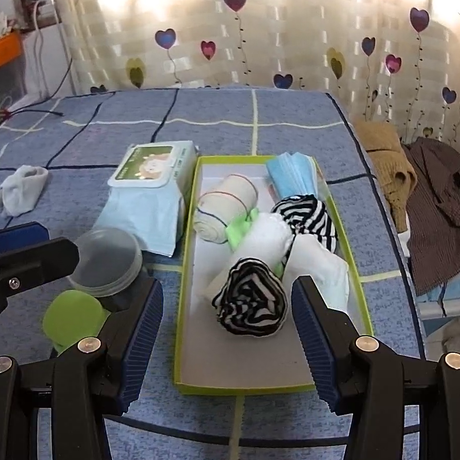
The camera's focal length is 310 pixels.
<question>If the gripper were lined up over the pale sock located at <320, 265> but meant to reach the bandage roll located at <226, 204>, which way should it shift in the image, right or left?</question>
<answer>Left</answer>
<question>If this image were split down the middle into two tiles, which tile would lack the pale sock located at <320, 265>, right or left?</question>
<answer>Left</answer>
